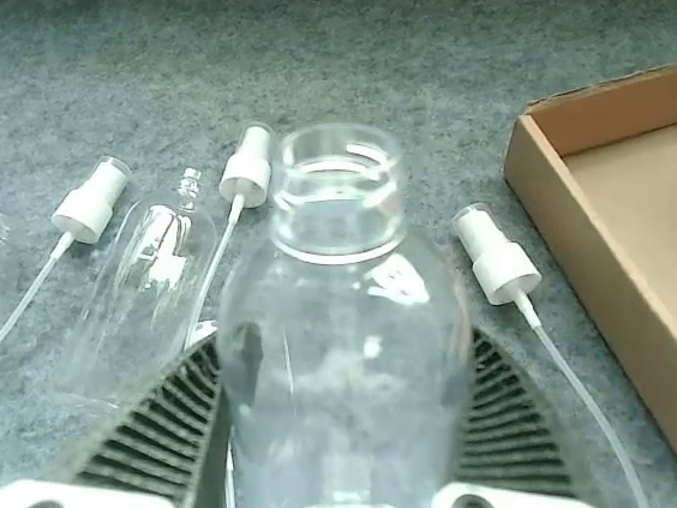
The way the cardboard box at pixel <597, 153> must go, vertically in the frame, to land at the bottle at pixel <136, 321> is down.
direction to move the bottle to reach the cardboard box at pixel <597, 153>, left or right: right
